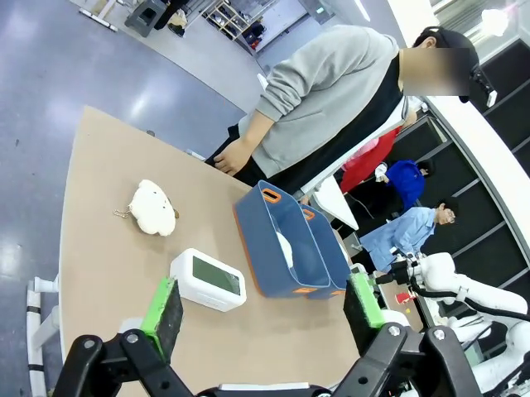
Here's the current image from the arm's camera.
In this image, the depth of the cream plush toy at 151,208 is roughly 0.463 meters.
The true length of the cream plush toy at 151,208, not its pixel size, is 0.094 meters.
